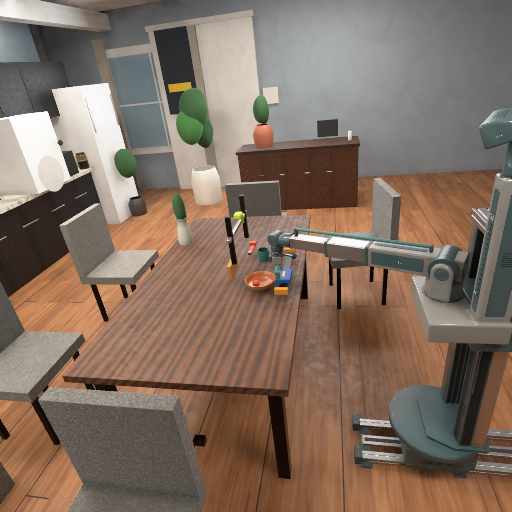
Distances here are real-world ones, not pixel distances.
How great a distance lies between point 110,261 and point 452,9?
5710mm

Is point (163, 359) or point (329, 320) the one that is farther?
point (329, 320)

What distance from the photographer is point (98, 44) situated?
601.2 centimetres

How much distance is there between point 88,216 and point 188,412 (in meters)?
1.86

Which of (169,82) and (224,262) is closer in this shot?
(224,262)

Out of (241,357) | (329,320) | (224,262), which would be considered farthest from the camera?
(329,320)

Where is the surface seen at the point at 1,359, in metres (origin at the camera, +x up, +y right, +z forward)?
(-0.635, -1.561, 2.241)

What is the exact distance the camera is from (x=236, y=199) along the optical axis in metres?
3.43

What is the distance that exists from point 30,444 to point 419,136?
6354mm

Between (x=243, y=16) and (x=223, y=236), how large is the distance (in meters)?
4.33

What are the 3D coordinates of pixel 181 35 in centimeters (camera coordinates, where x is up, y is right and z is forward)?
(345.0, -116.6, 571.9)

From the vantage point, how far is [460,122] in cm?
579.8

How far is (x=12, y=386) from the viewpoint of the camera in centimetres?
202.1

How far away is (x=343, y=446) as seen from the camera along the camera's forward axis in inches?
79.89

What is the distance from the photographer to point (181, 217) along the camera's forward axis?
2.73 metres

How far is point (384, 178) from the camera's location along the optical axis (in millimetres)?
6239

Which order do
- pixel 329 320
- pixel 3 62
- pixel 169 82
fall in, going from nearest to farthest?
pixel 329 320
pixel 3 62
pixel 169 82

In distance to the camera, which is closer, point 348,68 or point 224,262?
point 224,262

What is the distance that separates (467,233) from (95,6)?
6.16 m

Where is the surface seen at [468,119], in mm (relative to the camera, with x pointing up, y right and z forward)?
(2151, 3348, 5759)

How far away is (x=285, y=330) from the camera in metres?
1.79

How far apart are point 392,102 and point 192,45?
3300 millimetres

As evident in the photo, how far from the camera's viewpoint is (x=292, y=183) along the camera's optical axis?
205.07 inches
